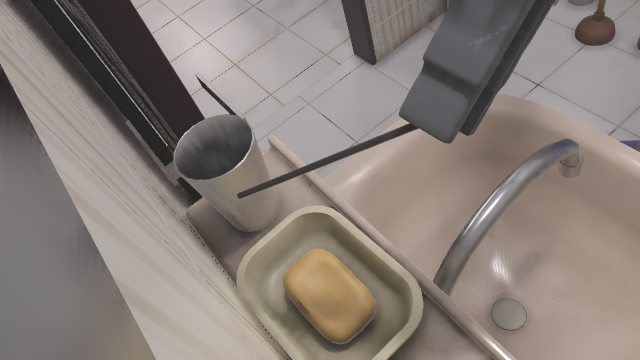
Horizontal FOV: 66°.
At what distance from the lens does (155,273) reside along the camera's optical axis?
16.2 cm

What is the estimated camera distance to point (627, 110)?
1.60 m

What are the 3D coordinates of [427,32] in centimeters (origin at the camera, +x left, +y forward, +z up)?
(-44.5, 205.1, 61.0)

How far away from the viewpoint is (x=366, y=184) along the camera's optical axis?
71.5 cm

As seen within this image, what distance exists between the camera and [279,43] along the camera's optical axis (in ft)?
7.38

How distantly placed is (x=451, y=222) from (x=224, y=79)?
5.353ft

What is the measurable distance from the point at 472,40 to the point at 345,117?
168.8cm

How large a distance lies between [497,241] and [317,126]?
47.72 inches

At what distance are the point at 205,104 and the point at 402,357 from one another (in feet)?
6.22

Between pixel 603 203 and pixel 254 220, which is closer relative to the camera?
pixel 254 220

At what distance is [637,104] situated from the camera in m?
1.61

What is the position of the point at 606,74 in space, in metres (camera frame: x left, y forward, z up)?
(-0.987, 1.707, 0.363)

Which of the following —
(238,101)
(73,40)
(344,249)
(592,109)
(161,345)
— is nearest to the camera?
(161,345)

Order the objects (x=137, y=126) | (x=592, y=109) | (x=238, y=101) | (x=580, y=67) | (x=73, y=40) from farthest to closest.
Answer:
(x=238, y=101) > (x=580, y=67) > (x=592, y=109) > (x=137, y=126) > (x=73, y=40)

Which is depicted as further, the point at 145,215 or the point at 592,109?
the point at 592,109

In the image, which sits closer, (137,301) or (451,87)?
(137,301)

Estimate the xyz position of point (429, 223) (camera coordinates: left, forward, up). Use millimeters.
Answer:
(-171, 774, -68)

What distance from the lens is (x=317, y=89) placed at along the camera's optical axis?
2015 millimetres

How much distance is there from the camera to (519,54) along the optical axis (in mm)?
246

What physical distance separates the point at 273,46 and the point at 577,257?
5.891ft

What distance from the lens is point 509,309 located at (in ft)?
2.31

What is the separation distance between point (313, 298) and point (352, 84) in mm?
1664

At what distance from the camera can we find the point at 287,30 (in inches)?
90.20
